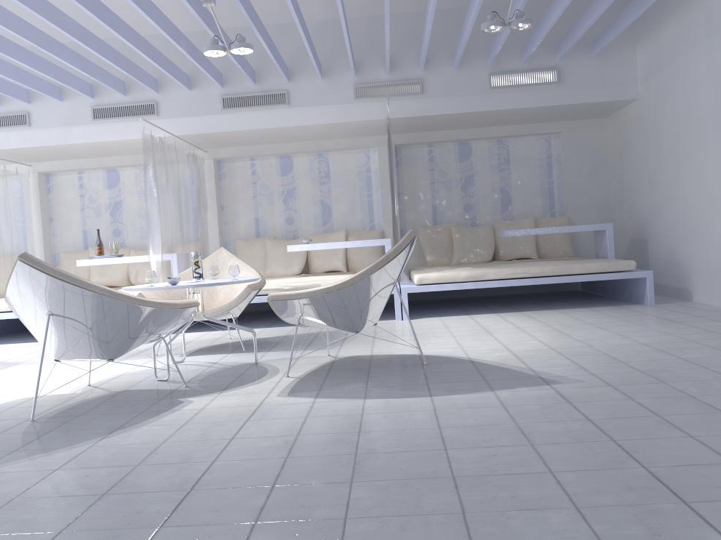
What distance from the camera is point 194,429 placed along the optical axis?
256cm

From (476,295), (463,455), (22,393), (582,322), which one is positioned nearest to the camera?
(463,455)

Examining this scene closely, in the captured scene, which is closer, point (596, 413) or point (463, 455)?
point (463, 455)

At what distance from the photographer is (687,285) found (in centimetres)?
580

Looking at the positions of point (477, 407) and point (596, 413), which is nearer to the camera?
point (596, 413)

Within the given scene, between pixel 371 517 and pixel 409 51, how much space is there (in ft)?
19.2

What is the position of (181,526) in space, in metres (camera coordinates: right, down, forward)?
(-0.45, 0.65, 1.63)

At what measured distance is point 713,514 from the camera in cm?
150

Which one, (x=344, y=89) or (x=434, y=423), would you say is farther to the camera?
(x=344, y=89)

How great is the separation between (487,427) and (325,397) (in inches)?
35.3

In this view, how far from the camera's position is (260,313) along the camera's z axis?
7415 millimetres

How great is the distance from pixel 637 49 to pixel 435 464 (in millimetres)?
5969

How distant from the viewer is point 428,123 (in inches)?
282

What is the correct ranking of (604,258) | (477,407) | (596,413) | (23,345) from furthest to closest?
(604,258)
(23,345)
(477,407)
(596,413)

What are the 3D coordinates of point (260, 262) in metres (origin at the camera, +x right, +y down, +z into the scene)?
(-1.19, -0.10, 7.72)

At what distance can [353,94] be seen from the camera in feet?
22.0

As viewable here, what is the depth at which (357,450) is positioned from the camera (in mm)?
2154

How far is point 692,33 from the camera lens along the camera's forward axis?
5385 mm

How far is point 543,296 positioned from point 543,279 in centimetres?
148

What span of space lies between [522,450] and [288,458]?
29.6 inches

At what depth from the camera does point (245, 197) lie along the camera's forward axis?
802 centimetres

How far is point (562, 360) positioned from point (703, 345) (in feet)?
2.80

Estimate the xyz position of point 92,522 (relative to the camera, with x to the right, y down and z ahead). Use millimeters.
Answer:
(-707, 665, 1698)
